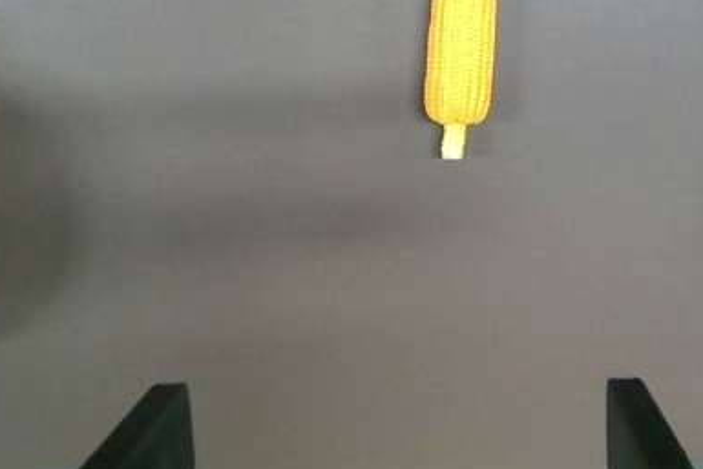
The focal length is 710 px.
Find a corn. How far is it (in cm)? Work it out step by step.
Position in the image: (462, 33)
Opposite edges: (432, 15), (495, 19)
Apparent size = √((495 − 432)² + (19 − 15)²) = 63 px
Physical size ≈ 4.6 cm
Distance from the camera = focal length × physical size / apparent size = 710 × 4.6 / 63 = 51.8 cm
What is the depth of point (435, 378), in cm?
60.5
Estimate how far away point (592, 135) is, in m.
0.563
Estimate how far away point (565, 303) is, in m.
0.589
